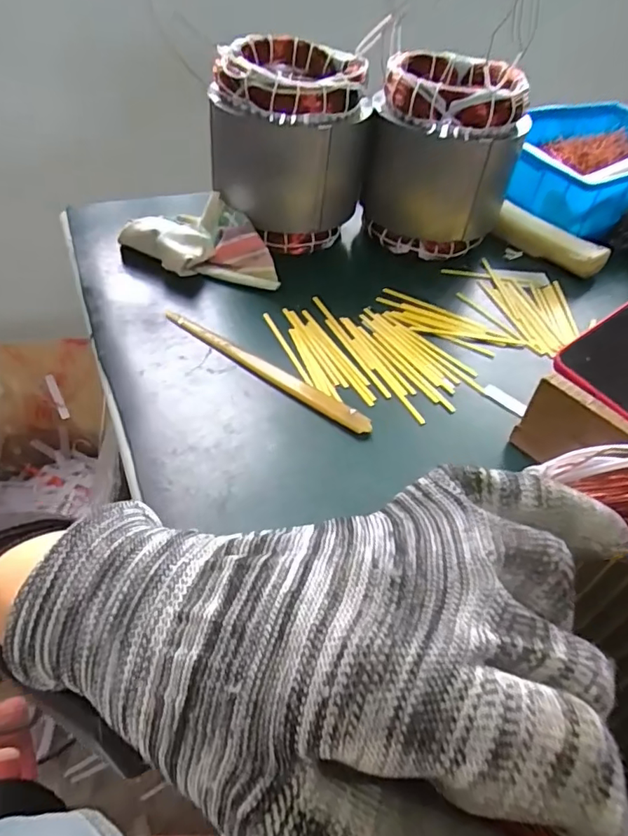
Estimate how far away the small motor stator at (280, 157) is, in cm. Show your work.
Opposite edges: (290, 35), (290, 254)
Physical size ~ 22.3 cm
Size in pixels = 254 - 35 = 219 px
Focal length ~ 540 px
Depth = focal length * physical size / size in pixels = 540 * 22.3 / 219 = 55.0 cm
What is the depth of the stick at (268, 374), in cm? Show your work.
Opposite edges: (166, 317), (372, 430)
Physical size ~ 19.4 cm
Size in pixels = sqrt((372 - 166)**2 + (430 - 317)**2) = 235 px
Depth = focal length * physical size / size in pixels = 540 * 19.4 / 235 = 44.6 cm
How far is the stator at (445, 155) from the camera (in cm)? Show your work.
Opposite edges: (445, 52), (445, 260)
Physical size ~ 22.0 cm
Size in pixels = 260 - 52 = 208 px
Depth = focal length * physical size / size in pixels = 540 * 22.0 / 208 = 57.1 cm
